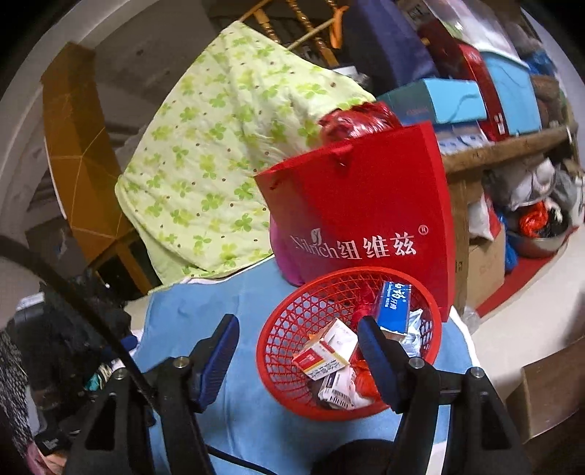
[request] Estimate how far from the lens the point at (373, 196) is.
[reply] about 289 millimetres
[request] I want to know how far the point at (173, 136) is from the camera.
[reply] about 1022 millimetres
[request] Distance from the point at (170, 86) to the point at (414, 258)?
[reply] about 4154 millimetres
[request] Quick sanity check: the point at (414, 258) more than 200 millimetres out from the camera? Reply YES or NO.
[reply] YES
[request] how far apart the point at (173, 136) and the point at (247, 422)
[reply] about 1380 millimetres
